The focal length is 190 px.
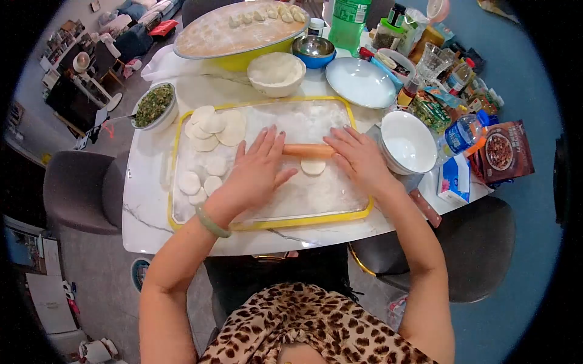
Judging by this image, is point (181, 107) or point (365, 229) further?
point (181, 107)

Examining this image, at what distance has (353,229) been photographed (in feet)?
1.145

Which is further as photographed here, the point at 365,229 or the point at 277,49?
the point at 277,49

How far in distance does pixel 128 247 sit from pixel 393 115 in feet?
2.329

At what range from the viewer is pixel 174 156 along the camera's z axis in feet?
1.273

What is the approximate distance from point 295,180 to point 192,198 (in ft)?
0.704

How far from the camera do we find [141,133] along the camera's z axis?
1.378ft

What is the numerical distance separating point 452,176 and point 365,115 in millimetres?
281

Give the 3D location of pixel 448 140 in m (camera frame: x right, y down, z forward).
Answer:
(0.345, -0.084, 0.270)

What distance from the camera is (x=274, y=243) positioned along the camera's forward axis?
0.348 meters

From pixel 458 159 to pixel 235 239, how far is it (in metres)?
0.543

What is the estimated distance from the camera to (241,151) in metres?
0.348

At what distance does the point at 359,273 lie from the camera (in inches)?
39.74

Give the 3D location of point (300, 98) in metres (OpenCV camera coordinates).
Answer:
(0.041, -0.201, 0.423)

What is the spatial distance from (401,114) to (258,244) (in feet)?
1.322

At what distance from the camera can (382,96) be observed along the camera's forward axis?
1.370ft

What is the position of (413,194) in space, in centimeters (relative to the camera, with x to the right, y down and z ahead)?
(29.8, 3.1, 35.3)

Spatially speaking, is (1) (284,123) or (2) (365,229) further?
(1) (284,123)

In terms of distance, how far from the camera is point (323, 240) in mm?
350

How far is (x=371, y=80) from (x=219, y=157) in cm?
44.4

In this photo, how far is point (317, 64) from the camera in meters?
0.440
